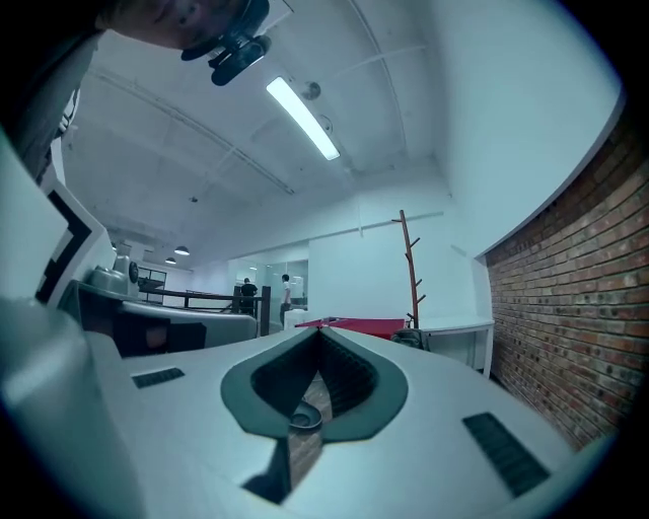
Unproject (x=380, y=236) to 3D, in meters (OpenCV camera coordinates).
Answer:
(0.876, -0.289, 2.165)

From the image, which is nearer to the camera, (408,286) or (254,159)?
(408,286)

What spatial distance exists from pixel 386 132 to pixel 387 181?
0.760 meters

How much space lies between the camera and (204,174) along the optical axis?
249.5 centimetres

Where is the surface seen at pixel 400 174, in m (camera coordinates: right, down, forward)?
(1.262, -1.308, 2.136)

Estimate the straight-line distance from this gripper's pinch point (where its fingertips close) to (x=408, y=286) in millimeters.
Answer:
2119

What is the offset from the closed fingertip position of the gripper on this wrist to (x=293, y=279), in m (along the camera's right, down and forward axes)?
(-0.625, 0.471, 3.330)

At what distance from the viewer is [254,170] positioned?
272.1 cm

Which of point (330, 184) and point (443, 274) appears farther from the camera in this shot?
point (330, 184)

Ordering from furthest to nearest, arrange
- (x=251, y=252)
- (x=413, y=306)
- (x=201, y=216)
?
1. (x=201, y=216)
2. (x=251, y=252)
3. (x=413, y=306)

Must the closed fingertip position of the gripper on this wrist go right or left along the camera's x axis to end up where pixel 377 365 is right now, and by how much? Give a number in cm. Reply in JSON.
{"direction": "right", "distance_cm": 3.3}

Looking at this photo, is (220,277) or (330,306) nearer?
(330,306)

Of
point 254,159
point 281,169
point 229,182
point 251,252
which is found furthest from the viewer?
point 251,252

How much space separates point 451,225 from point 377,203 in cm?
111.8

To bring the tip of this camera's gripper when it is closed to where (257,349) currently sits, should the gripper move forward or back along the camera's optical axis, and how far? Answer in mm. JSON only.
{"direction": "back", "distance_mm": 37}

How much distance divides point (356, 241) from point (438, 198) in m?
1.379

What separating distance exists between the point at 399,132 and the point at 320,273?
8.147 feet

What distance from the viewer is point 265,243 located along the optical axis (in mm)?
3377

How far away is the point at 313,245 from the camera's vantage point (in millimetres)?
2737

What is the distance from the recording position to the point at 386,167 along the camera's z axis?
2.270 m

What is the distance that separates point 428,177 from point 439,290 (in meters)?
1.642

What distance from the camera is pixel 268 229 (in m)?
3.431

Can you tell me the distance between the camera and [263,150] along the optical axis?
219.6cm

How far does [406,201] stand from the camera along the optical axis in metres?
2.027

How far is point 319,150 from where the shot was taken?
5.687 feet

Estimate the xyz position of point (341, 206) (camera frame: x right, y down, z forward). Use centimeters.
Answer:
(34.6, -87.2, 258.5)

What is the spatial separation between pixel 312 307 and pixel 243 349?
2552 mm
